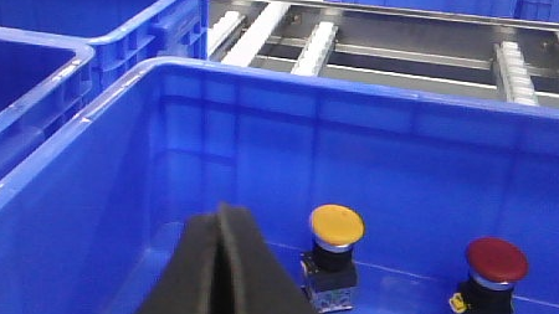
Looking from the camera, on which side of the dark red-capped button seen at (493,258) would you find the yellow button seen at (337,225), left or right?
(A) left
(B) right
(A)
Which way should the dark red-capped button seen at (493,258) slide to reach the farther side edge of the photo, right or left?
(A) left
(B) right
(A)
